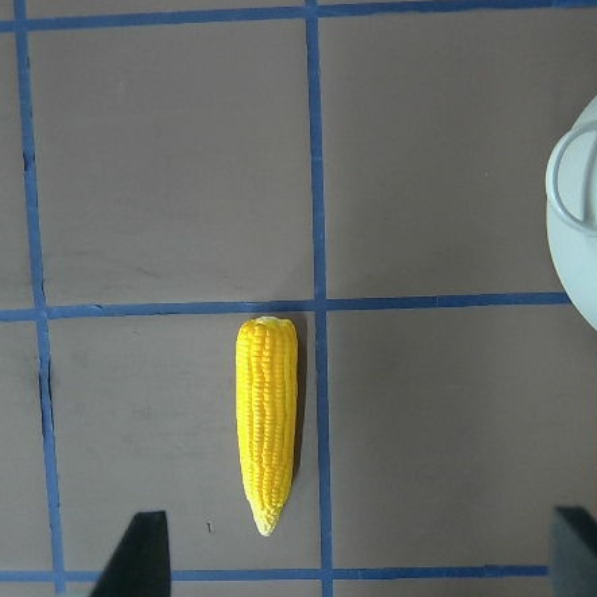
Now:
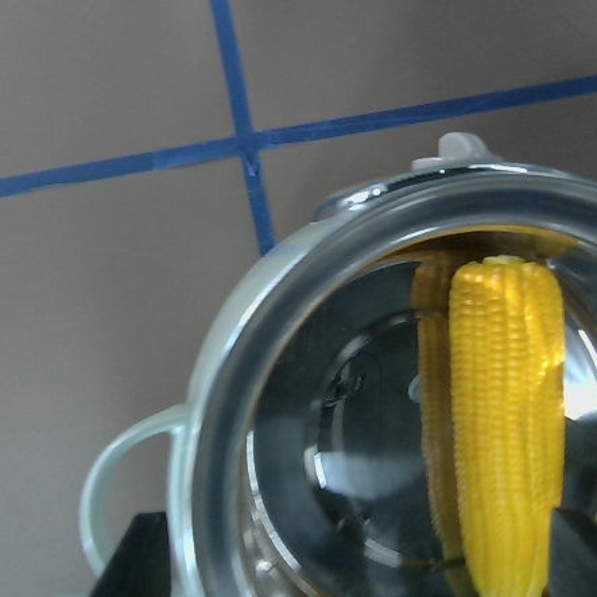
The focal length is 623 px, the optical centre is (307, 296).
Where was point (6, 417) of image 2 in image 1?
[425, 156]
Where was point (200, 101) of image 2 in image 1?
out of view
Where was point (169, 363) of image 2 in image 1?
[534, 140]
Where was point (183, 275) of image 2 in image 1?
[556, 82]
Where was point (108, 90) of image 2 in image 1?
out of view
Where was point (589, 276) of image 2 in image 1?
out of view
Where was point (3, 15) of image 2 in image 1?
out of view
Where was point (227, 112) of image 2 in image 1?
out of view
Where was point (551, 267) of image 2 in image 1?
out of view
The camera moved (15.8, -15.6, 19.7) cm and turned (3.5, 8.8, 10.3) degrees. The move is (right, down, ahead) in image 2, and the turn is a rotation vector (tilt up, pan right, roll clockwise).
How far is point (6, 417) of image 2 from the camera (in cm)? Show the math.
In image 1: (425, 156)
Lens distortion: small
Corrected for the turn = (425, 156) rotated by (-3.5, -8.8, -10.3) degrees = (305, 187)
Shift in x = 305 − 6 = 299 px
Pixels from centre = 305 − 307 = -2 px
Depth = (focal length × move right − pixels from centre × move ahead) / shift = (623 × 15.8 − (-2) × 19.7) / 299 = (9843.4 − (-39.4)) / 299 = 9882.8 / 299 = 33.1 cm
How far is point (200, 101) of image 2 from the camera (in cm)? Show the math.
In image 1: out of view, so can't triangulate
Estimated depth ≈ 33.8 cm
